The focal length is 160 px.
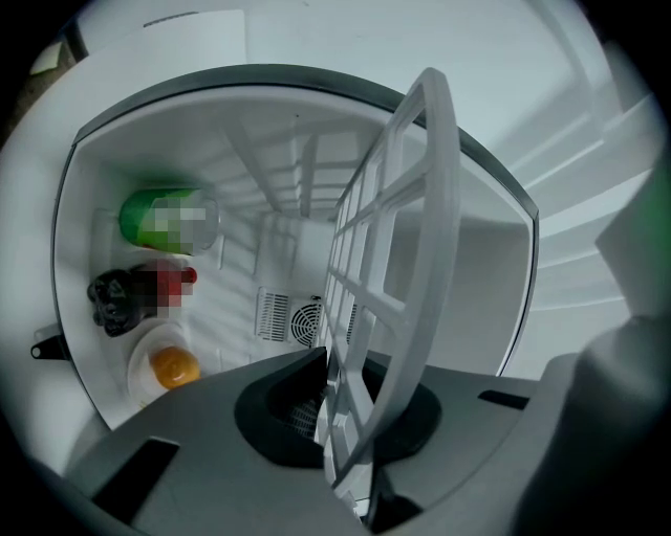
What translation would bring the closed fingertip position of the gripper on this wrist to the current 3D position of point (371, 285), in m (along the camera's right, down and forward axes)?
(0.009, -0.046, -0.039)

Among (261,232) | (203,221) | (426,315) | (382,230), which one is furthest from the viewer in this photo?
(261,232)

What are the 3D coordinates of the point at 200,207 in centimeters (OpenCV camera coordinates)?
(-13.1, -6.0, 12.1)

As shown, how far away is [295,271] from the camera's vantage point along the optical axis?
11.07 inches

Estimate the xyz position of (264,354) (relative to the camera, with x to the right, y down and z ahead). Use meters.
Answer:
(-0.144, 0.173, 0.283)

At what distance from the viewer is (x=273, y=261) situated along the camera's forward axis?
0.893 ft

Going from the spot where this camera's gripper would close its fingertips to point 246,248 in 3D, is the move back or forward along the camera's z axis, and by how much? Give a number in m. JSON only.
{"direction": "forward", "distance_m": 0.149}

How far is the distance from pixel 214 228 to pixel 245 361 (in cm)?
27.7

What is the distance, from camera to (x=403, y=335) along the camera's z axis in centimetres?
4.5

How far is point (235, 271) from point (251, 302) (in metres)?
0.063

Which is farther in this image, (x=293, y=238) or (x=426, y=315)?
(x=293, y=238)

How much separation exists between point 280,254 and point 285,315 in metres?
0.114

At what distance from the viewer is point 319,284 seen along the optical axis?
0.288 m

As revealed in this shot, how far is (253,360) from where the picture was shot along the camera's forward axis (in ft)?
0.915

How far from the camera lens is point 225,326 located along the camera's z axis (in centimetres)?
26.3

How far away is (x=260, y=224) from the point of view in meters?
0.258

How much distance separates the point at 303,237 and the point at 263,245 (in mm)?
73

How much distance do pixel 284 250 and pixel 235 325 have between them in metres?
0.175

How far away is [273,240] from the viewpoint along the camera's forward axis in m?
0.267

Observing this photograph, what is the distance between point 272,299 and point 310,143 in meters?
0.256

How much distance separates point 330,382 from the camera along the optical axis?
9.5 cm

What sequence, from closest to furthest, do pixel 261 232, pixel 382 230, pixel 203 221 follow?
pixel 382 230
pixel 203 221
pixel 261 232

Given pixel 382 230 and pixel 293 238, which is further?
pixel 293 238

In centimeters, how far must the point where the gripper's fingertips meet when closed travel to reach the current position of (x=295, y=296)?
19.3

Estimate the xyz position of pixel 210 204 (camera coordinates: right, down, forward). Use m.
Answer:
(-0.134, -0.069, 0.136)

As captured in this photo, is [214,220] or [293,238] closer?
[214,220]

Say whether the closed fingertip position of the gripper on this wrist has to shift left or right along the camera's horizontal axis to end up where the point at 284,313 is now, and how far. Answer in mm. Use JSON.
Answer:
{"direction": "left", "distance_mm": 104}
